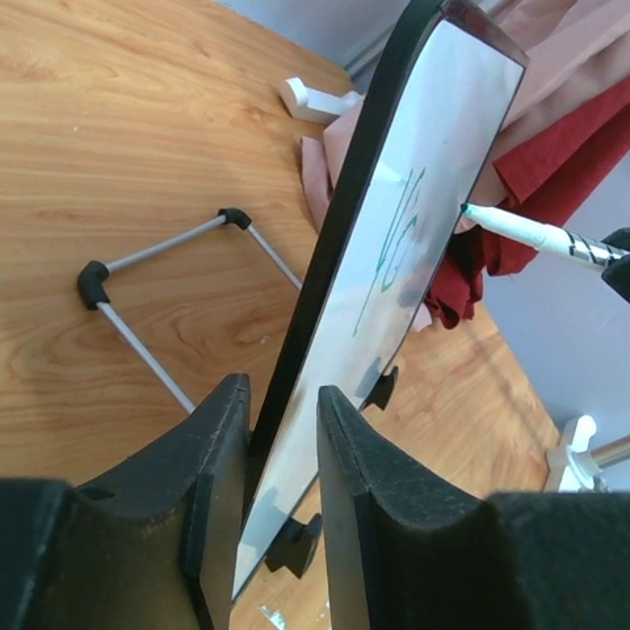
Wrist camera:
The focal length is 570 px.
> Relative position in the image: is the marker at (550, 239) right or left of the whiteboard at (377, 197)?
right
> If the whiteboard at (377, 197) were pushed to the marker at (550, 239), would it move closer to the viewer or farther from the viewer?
farther
